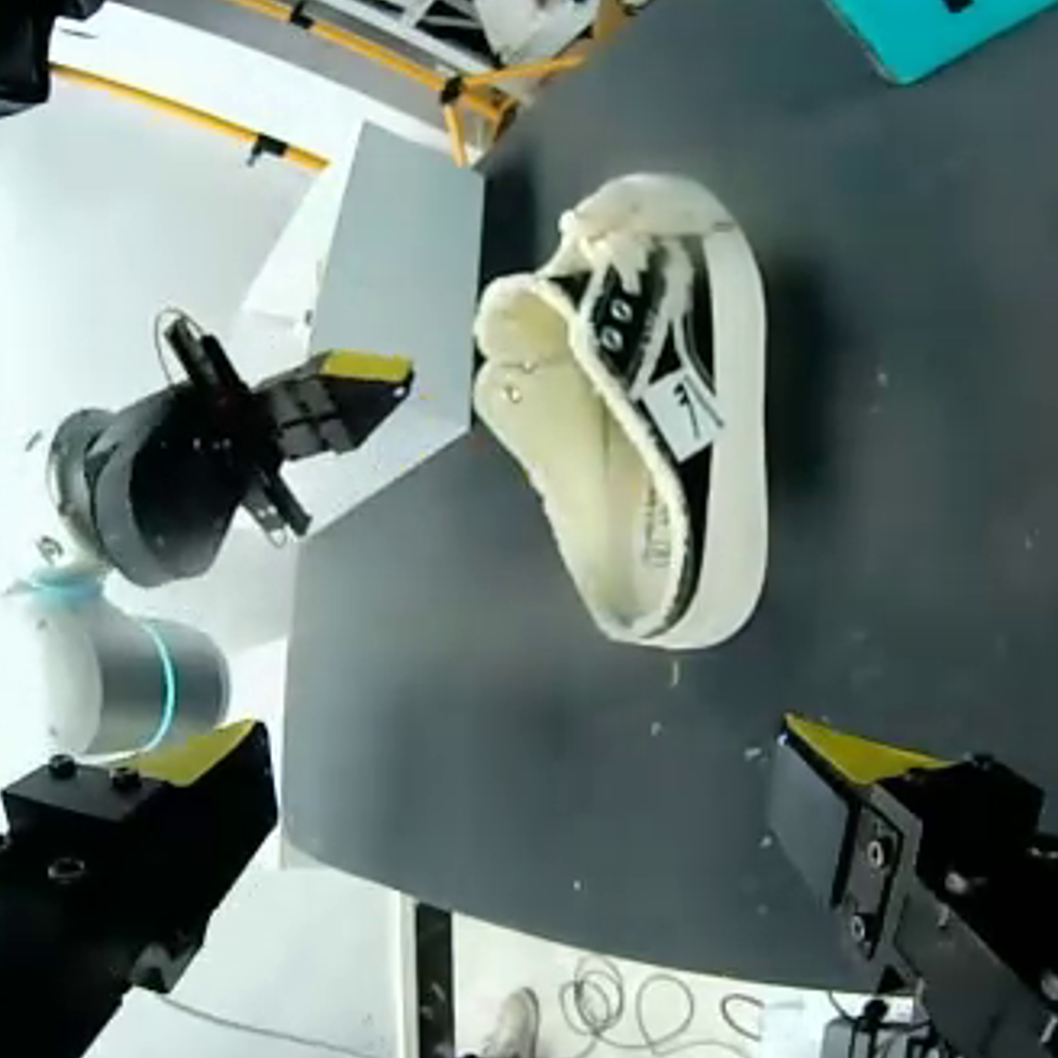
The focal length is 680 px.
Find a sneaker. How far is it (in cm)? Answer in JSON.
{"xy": [620, 388], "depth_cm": 26.7}
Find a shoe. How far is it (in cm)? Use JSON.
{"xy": [504, 1053], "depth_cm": 126.5}
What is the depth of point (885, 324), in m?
0.260
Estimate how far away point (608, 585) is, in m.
0.303
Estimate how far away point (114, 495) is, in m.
0.267
